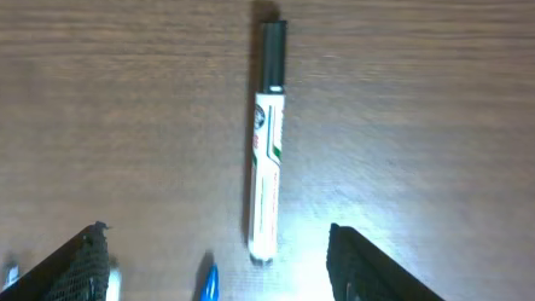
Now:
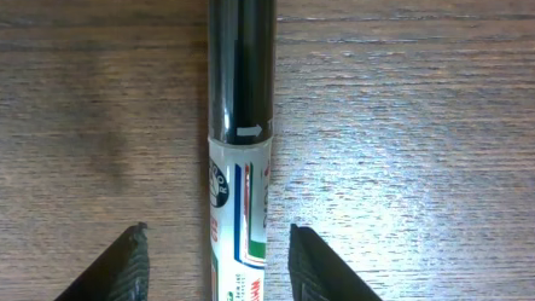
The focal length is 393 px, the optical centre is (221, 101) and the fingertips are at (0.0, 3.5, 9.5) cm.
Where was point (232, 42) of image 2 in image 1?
[270, 52]
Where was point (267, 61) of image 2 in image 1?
[282, 63]
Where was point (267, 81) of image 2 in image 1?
[283, 70]
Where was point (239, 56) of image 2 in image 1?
[272, 58]
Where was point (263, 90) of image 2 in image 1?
[282, 73]
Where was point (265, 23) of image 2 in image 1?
[282, 47]
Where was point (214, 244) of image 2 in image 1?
[255, 150]
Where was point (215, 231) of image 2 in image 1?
[256, 141]
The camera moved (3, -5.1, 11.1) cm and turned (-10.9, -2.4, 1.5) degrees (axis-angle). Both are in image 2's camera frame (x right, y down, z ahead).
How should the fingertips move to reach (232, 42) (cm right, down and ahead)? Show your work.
Match in image 1: (270, 52)
Lens distortion: small
Corrected for the turn = (270, 52) rotated by (10.9, 2.4, -1.5) degrees = (287, -29)
Parallax in y = -29 - 42 = -71 px
Pixels from centre = -29 - 101 = -130 px
Depth = (focal length * move down - pixels from centre * move ahead) / parallax = (393 * (-5.1) - (-130) * 11.1) / (-71) = (-2004.3 - (-1443)) / (-71) = -561.3 / (-71) = 7.9 cm
Right of the camera = (x - centre x) * depth / focal length = (232 - 221) * 7.9 / 393 = 0.2 cm
Down from the camera = (y - centre y) * depth / focal length = (42 - 101) * 7.9 / 393 = -1.2 cm
From the fingertips = (right, down, depth) - fingertips = (0.2, -1.2, 7.9) - (0.0, 3.5, 9.5) = (0.2, -4.7, -1.6) cm
If I closed now, would that point be between the fingertips? no
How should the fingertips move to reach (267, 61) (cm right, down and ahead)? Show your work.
Match in image 1: (282, 63)
Lens distortion: small
Corrected for the turn = (282, 63) rotated by (10.9, 2.4, -1.5) degrees = (300, -17)
Parallax in y = -17 - 61 = -78 px
Pixels from centre = -17 - 101 = -118 px
Depth = (focal length * move down - pixels from centre * move ahead) / parallax = (393 * (-5.1) - (-118) * 11.1) / (-78) = (-2004.3 - (-1309.8)) / (-78) = -694.5 / (-78) = 8.9 cm
Right of the camera = (x - centre x) * depth / focal length = (267 - 221) * 8.9 / 393 = 1.0 cm
Down from the camera = (y - centre y) * depth / focal length = (61 - 101) * 8.9 / 393 = -0.9 cm
From the fingertips = (right, down, depth) - fingertips = (1.0, -0.9, 8.9) - (0.0, 3.5, 9.5) = (1.0, -4.4, -0.6) cm
If I closed now, would that point be between the fingertips? no
